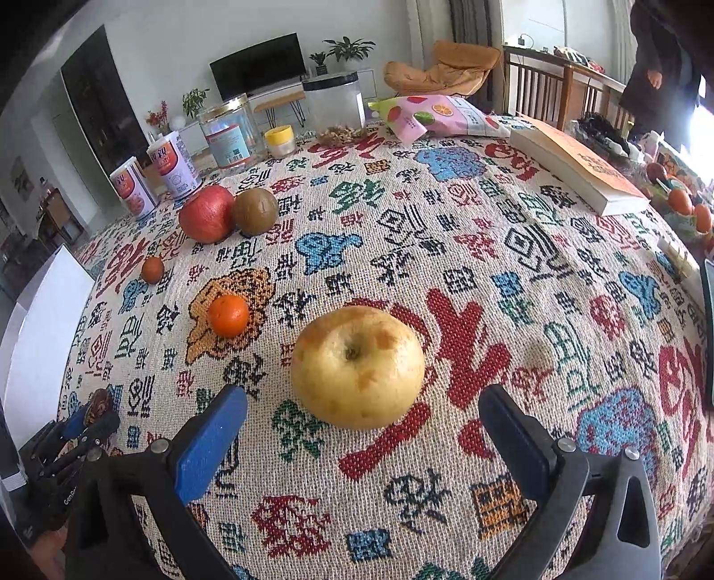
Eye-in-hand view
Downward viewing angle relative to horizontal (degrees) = 51°
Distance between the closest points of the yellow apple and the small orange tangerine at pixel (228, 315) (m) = 0.077 metres
